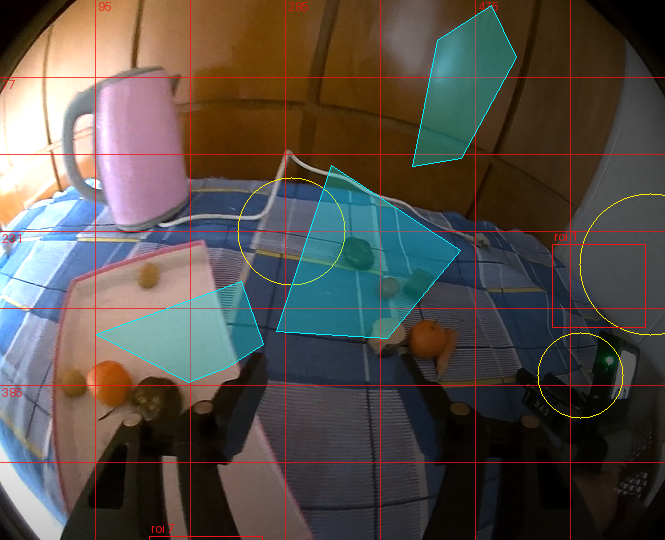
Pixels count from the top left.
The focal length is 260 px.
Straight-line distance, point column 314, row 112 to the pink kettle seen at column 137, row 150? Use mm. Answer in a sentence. Point column 314, row 112 and the pink kettle seen at column 137, row 150 are 298 millimeters apart.
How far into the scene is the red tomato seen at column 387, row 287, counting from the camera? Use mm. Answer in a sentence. The red tomato seen at column 387, row 287 has a depth from the camera of 290 millimeters.
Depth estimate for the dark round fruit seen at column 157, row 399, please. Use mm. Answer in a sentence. Along the camera's viewing axis, the dark round fruit seen at column 157, row 399 is 142 millimeters out.
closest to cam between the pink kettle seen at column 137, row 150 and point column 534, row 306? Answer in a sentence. Looking at the pink kettle seen at column 137, row 150 and point column 534, row 306, what sits nearer the lens is the pink kettle seen at column 137, row 150.
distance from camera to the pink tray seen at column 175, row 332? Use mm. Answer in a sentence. The distance between the lens and the pink tray seen at column 175, row 332 is 208 millimeters.
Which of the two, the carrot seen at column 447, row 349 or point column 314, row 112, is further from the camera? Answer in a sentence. Comparing the carrot seen at column 447, row 349 with point column 314, row 112, the object at greater depth is point column 314, row 112.
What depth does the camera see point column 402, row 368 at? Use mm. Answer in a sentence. From where the picture was taken, point column 402, row 368 is about 104 millimeters away.
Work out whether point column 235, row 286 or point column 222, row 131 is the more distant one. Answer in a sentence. Between point column 222, row 131 and point column 235, row 286, the one that lies farther from the camera is point column 222, row 131.
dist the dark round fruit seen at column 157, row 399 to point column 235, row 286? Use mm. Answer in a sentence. From the dark round fruit seen at column 157, row 399 to point column 235, row 286 it is 150 millimeters.
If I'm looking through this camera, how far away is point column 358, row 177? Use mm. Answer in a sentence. In this image, the depth of point column 358, row 177 is roughly 466 millimeters.
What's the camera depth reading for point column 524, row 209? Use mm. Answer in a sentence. The estimated depth of point column 524, row 209 from the camera is 493 millimeters.
